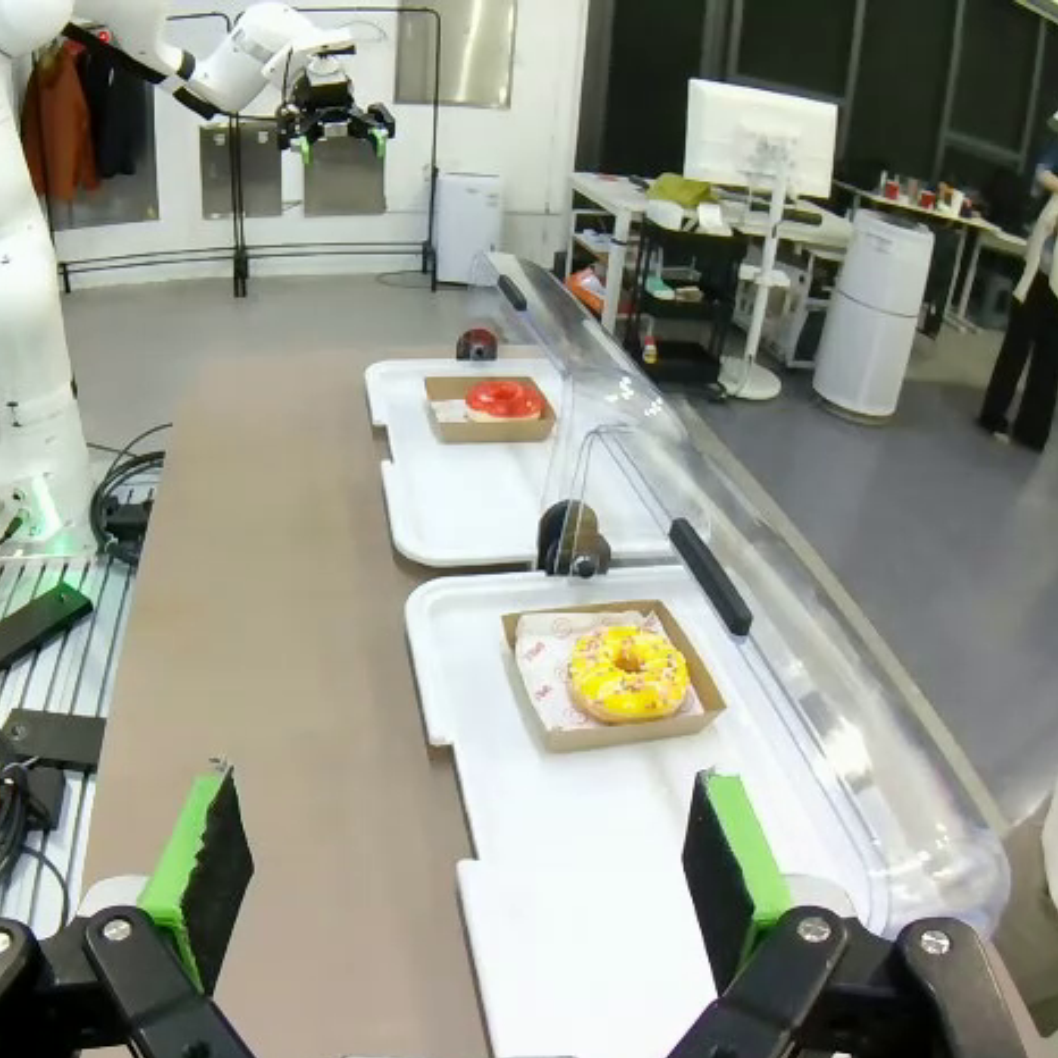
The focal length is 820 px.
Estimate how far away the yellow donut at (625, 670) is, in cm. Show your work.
Physical size ≈ 8.9 cm
Edge pixels: (571, 675), (686, 675)
Size in pixels = 686 - 571 = 115 px
Depth = focal length × physical size / size in pixels = 820 × 8.9 / 115 = 63.5 cm
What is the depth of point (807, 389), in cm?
341.9
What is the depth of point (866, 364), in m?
3.058
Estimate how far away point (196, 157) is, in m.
3.596
